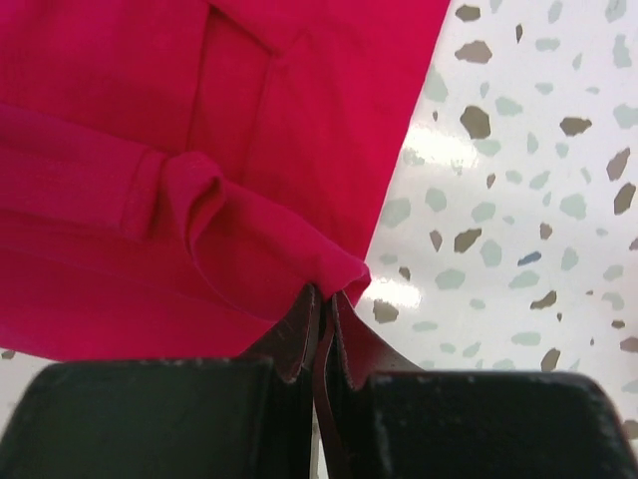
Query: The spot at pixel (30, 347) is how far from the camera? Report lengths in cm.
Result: Approximately 21.5 centimeters
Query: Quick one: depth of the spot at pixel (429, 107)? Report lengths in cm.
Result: Approximately 22.4 centimeters
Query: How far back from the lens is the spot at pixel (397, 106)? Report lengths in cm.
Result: Approximately 21.4 centimeters
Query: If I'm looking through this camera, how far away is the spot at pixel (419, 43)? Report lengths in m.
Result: Approximately 0.207 meters
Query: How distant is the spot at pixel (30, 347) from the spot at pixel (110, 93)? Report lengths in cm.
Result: Approximately 14.6 centimeters
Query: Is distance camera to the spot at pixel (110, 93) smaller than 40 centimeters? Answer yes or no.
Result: Yes
